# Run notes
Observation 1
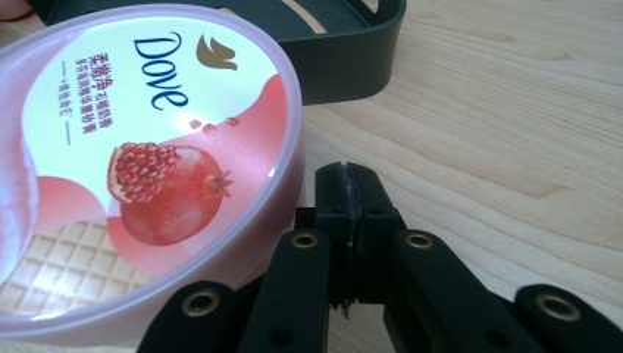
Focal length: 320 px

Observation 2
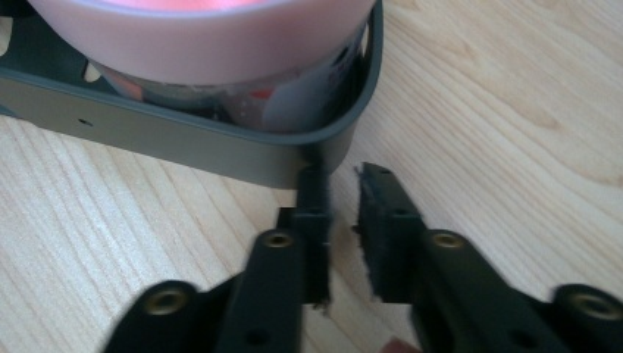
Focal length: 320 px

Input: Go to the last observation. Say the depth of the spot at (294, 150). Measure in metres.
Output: 0.075
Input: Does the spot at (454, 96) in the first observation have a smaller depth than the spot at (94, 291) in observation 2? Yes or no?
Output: No
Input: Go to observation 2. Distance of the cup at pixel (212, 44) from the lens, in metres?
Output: 0.053
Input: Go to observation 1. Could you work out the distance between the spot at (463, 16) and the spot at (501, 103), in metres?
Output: 0.079
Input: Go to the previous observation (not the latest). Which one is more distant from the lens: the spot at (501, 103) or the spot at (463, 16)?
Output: spot at (463, 16)
